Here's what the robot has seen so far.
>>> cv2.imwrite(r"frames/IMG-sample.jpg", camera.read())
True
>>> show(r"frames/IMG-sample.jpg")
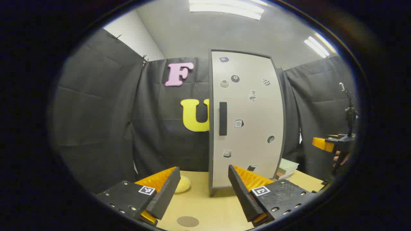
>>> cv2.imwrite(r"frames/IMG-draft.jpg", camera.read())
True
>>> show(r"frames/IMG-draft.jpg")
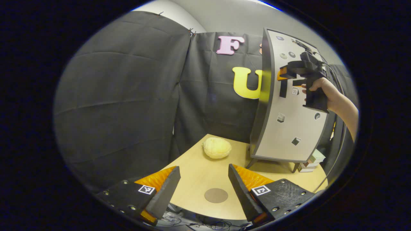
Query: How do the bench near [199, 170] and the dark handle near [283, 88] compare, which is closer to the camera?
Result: dark handle
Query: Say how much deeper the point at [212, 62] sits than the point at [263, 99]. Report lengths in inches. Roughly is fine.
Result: 14
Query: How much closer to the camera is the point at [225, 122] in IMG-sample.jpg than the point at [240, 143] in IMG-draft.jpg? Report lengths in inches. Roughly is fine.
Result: 17
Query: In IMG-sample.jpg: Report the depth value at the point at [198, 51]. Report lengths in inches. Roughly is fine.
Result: 79
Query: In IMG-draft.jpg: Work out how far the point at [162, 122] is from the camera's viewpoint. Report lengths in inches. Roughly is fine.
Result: 35
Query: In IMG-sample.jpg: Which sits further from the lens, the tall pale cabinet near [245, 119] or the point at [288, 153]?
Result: point at [288, 153]
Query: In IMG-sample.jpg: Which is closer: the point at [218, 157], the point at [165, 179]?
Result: point at [165, 179]
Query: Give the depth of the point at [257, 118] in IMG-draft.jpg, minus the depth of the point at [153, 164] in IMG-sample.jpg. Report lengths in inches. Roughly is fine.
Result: -7
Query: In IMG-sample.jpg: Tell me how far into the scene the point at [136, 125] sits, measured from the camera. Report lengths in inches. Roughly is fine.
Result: 33
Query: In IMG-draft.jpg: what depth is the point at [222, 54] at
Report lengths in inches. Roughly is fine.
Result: 33
